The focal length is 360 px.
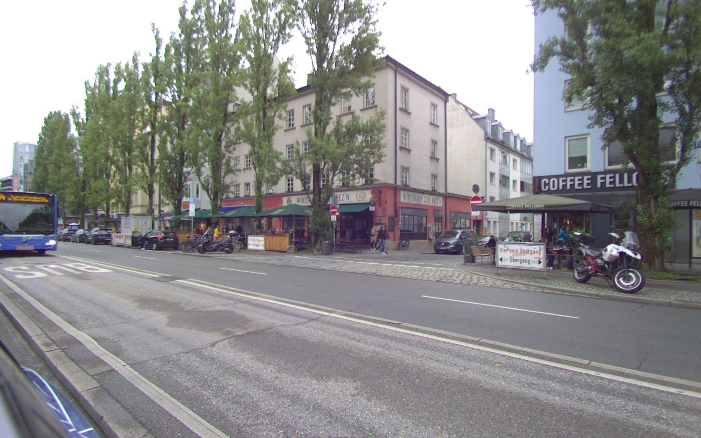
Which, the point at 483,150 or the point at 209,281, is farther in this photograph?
the point at 483,150

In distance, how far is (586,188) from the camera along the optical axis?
18257 millimetres

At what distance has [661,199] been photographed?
11.8 metres

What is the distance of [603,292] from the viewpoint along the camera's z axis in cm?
848

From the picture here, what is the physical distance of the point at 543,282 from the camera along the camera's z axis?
32.6 feet

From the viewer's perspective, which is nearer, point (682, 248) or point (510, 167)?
point (682, 248)

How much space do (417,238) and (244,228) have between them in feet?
62.7

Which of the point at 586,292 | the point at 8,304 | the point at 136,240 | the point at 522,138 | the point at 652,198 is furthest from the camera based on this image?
the point at 522,138

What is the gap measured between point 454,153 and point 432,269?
3204 cm

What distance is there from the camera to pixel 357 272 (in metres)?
13.3

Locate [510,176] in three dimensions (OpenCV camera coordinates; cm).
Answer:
(2152, -517, 4727)

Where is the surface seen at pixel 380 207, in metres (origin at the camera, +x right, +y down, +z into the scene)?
(2.61, -0.74, 26.79)

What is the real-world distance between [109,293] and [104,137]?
173 ft

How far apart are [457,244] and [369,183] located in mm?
7771

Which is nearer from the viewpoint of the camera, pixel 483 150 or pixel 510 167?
pixel 483 150

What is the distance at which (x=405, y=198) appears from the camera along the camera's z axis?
28.3m

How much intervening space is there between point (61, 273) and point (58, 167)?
254 ft

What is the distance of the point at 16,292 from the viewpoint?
765 centimetres

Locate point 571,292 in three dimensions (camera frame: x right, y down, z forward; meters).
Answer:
(5.55, 1.78, 8.93)

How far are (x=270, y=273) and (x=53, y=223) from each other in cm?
1292

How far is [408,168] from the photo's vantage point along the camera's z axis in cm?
2868

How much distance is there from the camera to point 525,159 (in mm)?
51969

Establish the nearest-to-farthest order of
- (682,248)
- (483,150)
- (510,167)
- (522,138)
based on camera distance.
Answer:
(682,248) → (483,150) → (510,167) → (522,138)
